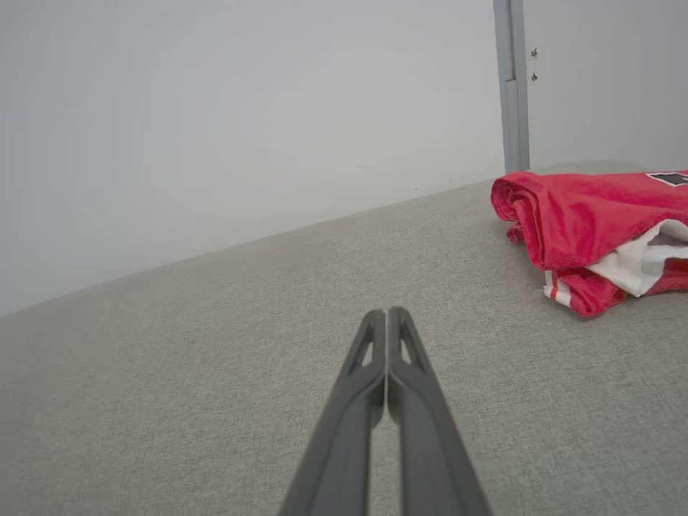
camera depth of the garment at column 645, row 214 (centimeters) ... 21.3
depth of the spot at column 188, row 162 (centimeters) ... 63.8
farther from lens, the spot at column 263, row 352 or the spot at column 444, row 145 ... spot at column 444, row 145
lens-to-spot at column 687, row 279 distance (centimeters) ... 20.4
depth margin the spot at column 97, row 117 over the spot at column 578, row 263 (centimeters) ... 37.4
